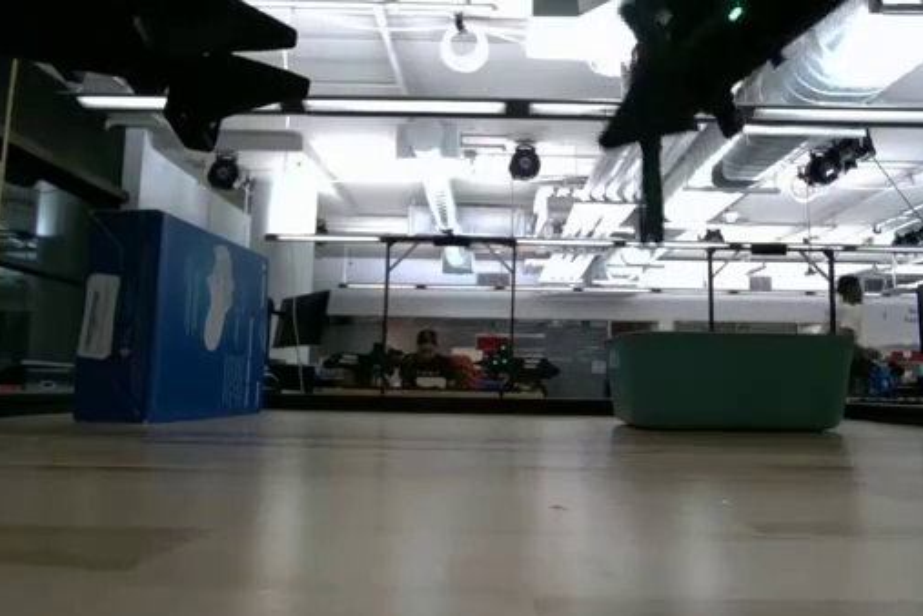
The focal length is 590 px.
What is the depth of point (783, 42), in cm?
42.3
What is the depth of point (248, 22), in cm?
34.9
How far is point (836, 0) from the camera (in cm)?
40.0
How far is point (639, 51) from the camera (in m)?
0.393
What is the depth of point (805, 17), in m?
0.407
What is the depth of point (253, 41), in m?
0.349
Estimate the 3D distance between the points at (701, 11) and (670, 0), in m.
0.028
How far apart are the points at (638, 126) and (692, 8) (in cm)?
8.9
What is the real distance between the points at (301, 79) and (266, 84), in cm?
2.3
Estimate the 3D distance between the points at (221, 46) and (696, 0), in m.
0.329
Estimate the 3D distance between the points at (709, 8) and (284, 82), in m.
0.310
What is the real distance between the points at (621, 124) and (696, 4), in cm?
9.8
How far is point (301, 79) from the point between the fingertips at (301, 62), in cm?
2.1
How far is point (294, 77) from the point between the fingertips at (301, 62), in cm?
2.3
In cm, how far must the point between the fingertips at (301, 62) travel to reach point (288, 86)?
2.4
